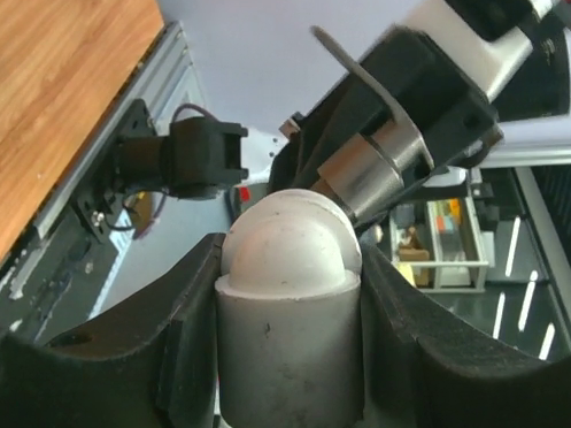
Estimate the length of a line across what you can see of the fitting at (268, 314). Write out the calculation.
Actual span ≈ 3.1 cm
Endpoints: (219, 315), (358, 314)
Span in pixels = √((358 − 219)² + (315 − 314)²) = 139 px
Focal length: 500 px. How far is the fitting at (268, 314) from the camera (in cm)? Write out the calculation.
Depth = focal length × actual span / span in pixels = 500 × 3.1 / 139 = 11.2 cm
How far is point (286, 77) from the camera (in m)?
0.830
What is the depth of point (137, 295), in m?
0.095
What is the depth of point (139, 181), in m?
0.557
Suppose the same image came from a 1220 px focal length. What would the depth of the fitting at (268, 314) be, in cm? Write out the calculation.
Depth = focal length × actual span / span in pixels = 1220 × 3.1 / 139 = 27.2 cm
